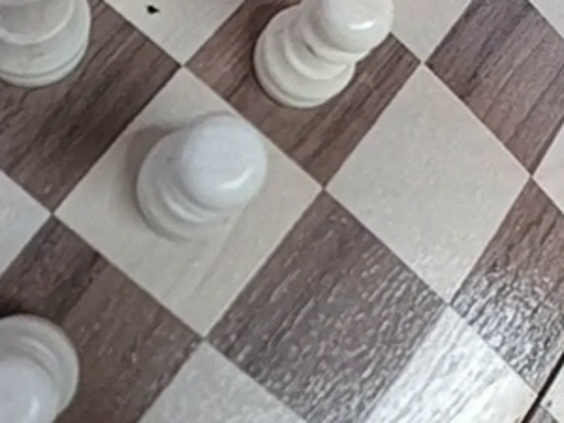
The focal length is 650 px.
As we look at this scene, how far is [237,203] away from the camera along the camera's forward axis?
74mm

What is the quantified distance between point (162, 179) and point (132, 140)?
0.01m

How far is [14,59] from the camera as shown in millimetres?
82

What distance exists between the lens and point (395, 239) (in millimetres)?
107

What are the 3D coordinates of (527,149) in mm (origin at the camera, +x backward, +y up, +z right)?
(-118, 12, 47)

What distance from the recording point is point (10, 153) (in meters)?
0.09

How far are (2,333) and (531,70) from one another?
10.5 centimetres

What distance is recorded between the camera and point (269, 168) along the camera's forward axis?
102 millimetres

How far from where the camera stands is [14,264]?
8.8 cm

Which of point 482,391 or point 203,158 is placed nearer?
point 203,158

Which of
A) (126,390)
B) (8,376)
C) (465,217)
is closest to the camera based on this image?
(8,376)

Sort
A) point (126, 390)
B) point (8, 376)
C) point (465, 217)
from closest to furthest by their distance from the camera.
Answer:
point (8, 376), point (126, 390), point (465, 217)

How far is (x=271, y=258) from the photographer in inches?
3.95

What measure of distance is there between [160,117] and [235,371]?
0.04 metres

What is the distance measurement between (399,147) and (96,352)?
6.0 centimetres

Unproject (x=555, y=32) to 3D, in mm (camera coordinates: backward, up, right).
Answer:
(-123, 37, 57)

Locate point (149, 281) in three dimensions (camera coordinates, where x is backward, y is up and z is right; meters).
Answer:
(-0.094, -0.010, -0.020)

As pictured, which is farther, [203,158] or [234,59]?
[234,59]

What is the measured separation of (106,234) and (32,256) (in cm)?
1.1

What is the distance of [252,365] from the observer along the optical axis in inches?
3.85

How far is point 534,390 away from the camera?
0.11 meters

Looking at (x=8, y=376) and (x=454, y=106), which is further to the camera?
(x=454, y=106)
